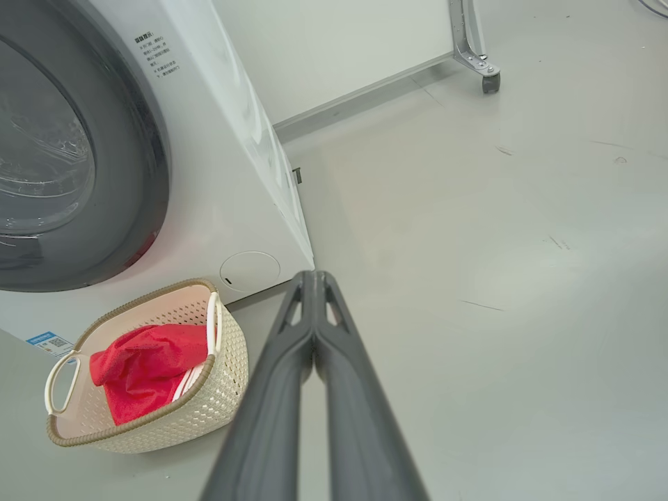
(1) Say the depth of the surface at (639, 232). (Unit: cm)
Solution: About 48.5 centimetres
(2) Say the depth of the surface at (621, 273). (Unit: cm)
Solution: About 46.0 centimetres
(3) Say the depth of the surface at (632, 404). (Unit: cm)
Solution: About 36.6 centimetres
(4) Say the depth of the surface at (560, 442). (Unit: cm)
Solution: About 36.3 centimetres
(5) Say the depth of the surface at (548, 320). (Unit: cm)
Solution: About 45.1 centimetres
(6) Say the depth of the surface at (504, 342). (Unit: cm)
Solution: About 45.2 centimetres
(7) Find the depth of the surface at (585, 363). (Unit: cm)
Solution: About 40.6 centimetres
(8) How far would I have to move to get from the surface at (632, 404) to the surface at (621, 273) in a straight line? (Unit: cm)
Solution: About 17.1 centimetres
